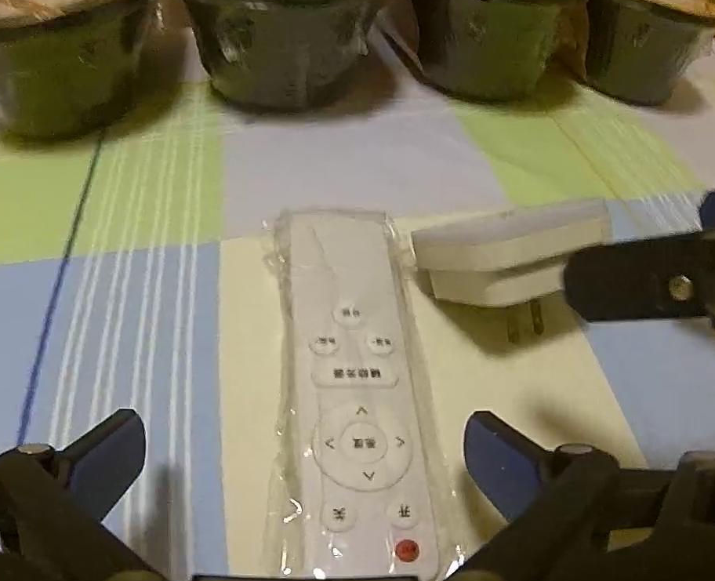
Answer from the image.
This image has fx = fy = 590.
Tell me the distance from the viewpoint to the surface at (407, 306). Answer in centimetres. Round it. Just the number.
23

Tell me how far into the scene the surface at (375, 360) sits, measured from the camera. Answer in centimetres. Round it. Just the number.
19

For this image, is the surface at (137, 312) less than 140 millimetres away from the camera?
no

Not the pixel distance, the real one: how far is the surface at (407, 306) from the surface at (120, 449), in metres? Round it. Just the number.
0.14

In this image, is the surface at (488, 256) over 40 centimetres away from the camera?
no

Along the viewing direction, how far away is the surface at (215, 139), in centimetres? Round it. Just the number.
32

